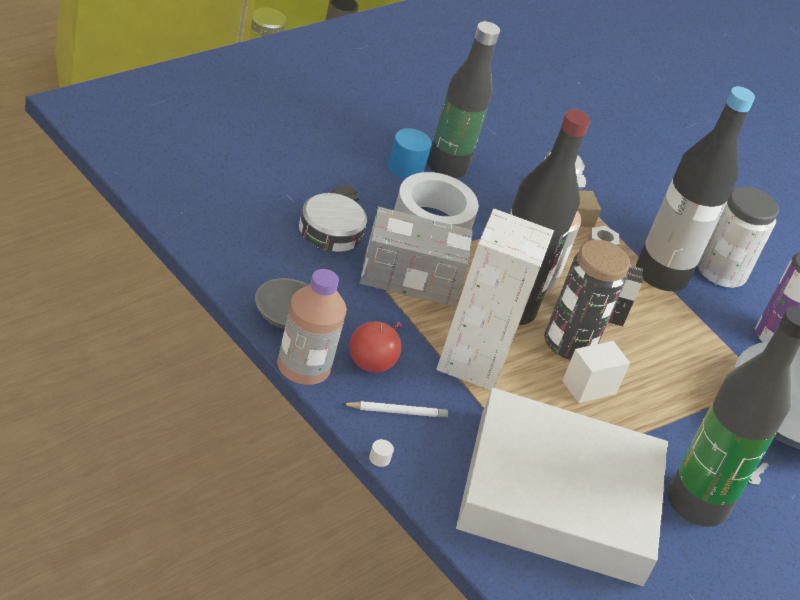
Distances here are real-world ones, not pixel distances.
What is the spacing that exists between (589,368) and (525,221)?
0.20m

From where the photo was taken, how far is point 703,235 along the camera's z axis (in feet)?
6.36

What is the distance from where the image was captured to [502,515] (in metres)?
1.59

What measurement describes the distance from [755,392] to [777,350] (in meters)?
0.05

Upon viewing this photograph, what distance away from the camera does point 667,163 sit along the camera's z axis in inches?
87.84

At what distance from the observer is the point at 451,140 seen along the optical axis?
2043 millimetres

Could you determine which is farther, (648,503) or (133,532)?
(133,532)

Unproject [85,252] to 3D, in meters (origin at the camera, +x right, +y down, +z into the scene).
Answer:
(-0.677, -0.102, 3.183)

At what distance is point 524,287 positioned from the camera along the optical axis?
1673 mm

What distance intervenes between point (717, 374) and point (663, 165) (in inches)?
17.46

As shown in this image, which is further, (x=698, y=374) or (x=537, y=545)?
(x=698, y=374)

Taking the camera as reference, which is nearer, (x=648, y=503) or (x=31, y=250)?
(x=648, y=503)

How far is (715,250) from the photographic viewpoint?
2.01 meters

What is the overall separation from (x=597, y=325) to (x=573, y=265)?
0.278 ft

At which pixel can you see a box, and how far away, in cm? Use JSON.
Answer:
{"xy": [493, 298], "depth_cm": 169.6}

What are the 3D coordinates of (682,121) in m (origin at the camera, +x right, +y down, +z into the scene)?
(0.445, -0.281, 2.327)

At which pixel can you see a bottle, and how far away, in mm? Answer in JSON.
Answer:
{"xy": [465, 107], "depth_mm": 2004}

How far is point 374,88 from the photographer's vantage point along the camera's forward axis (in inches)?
86.91

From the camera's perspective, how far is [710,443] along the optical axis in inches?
64.24
